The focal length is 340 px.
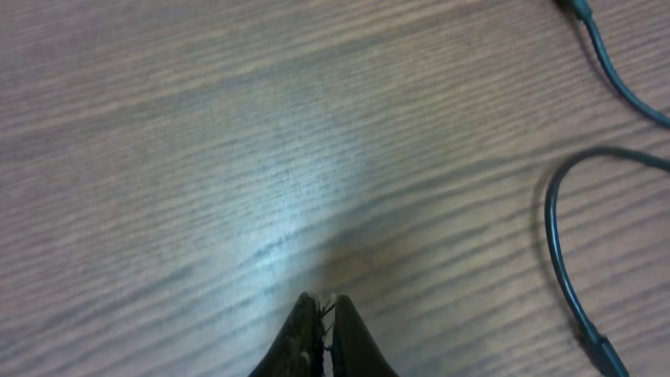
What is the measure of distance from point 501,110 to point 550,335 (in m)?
0.116

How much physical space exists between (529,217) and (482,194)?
0.027 metres

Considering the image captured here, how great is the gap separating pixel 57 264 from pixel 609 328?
27.6cm

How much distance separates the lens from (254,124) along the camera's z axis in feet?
0.582

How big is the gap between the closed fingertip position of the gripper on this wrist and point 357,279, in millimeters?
75

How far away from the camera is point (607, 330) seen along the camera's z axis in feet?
0.547

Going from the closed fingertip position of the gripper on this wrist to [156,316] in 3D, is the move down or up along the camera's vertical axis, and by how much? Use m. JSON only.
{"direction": "down", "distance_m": 0.028}

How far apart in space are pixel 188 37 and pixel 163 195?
0.284 ft

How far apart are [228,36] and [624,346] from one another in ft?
0.843

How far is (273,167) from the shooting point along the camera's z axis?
175mm

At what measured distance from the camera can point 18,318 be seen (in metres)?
0.163

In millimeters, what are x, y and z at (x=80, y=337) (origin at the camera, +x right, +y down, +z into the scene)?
(-121, 73, 162)

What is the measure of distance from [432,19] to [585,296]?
16.5cm

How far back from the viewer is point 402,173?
175 mm

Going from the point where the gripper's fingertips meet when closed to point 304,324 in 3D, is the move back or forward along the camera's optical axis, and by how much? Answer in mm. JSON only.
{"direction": "back", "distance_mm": 23}

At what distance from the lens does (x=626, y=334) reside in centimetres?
16.7

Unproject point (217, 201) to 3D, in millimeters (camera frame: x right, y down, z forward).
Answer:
(-58, 7, 172)

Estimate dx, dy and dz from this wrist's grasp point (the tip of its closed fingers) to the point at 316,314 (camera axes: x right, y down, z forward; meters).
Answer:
(-0.003, -0.005, -0.017)

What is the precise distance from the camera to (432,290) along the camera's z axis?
168mm

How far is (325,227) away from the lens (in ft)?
0.561

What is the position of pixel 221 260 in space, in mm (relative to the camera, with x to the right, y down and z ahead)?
(-55, 36, 168)

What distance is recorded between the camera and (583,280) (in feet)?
0.557
